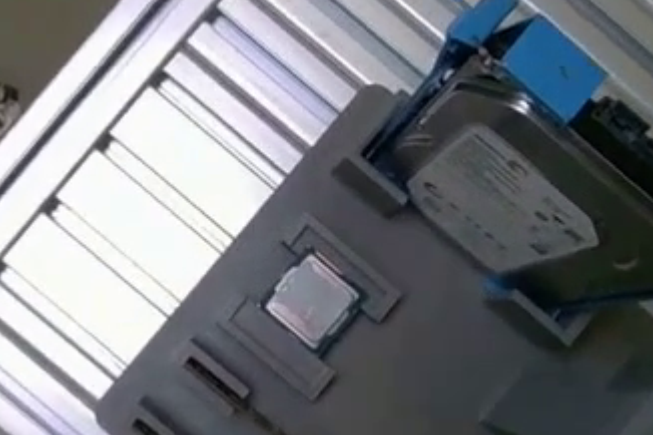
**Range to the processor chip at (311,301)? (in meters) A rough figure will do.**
about 0.36 meters

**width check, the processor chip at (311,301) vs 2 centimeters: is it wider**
yes

